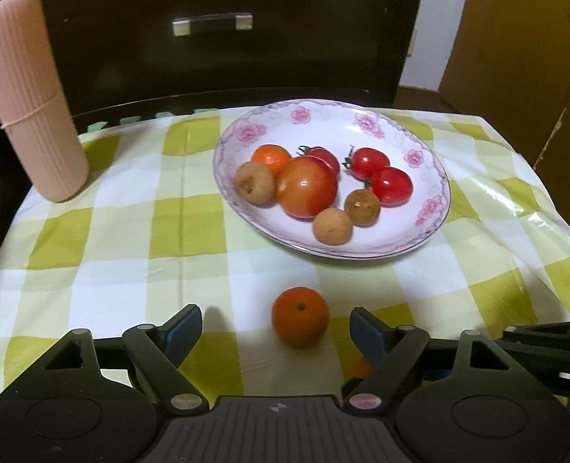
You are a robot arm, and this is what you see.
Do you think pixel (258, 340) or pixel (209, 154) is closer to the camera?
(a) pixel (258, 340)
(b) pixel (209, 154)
(a) pixel (258, 340)
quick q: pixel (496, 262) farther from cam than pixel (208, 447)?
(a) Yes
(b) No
(a) Yes
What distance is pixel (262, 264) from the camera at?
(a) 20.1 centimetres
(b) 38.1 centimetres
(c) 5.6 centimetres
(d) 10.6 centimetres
(a) 20.1 centimetres
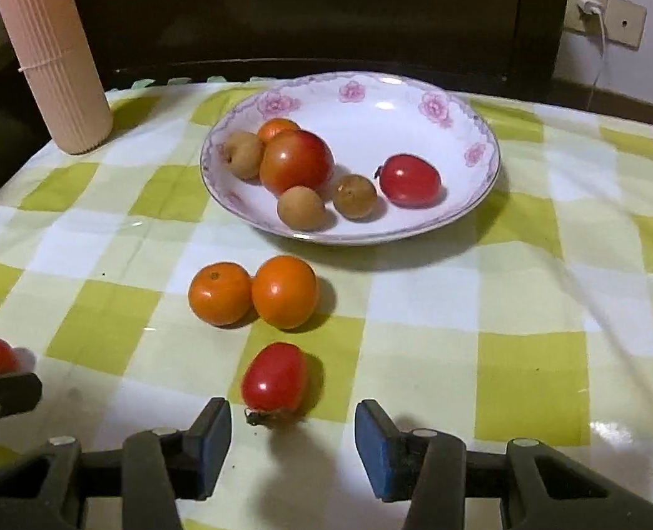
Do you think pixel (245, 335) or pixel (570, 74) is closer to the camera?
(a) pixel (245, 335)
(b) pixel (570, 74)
(a) pixel (245, 335)
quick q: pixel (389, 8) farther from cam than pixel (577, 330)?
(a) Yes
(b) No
(a) Yes
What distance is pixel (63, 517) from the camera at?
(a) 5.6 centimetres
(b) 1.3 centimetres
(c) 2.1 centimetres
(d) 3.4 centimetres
(a) 5.6 centimetres
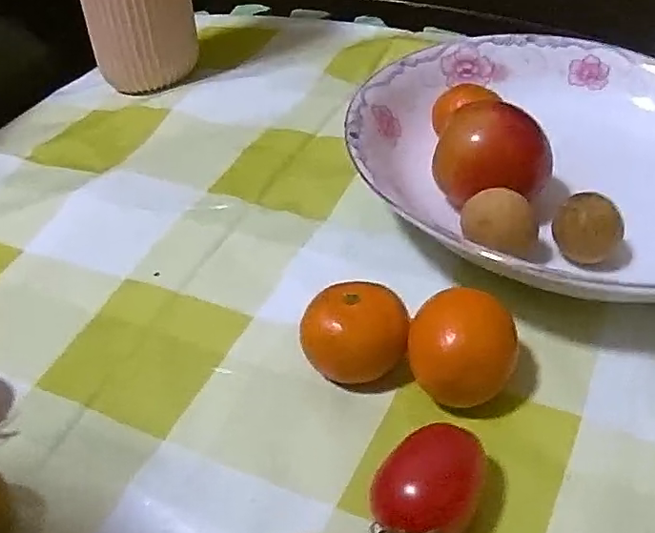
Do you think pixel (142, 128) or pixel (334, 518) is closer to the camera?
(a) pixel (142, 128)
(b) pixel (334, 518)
(b) pixel (334, 518)
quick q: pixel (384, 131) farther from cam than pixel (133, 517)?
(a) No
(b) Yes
(b) Yes
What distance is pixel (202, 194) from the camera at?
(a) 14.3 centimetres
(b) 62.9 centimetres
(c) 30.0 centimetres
(c) 30.0 centimetres
